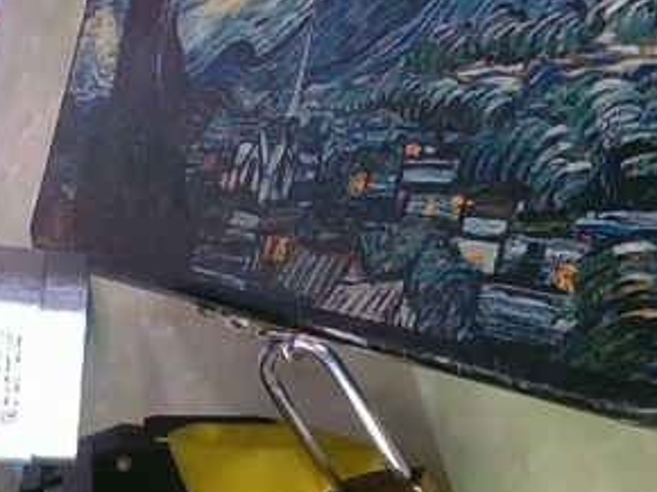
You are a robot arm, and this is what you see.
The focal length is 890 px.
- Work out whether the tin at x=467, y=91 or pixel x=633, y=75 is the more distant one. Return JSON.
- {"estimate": "tin at x=467, y=91"}
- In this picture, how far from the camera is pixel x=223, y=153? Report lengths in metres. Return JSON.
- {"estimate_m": 0.204}
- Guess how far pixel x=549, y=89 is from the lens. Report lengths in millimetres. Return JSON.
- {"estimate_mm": 133}
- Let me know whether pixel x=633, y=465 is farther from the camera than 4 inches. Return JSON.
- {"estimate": true}
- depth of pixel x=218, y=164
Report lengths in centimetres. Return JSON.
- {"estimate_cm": 20.4}
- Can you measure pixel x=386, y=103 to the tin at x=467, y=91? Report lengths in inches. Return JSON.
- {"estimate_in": 0.8}
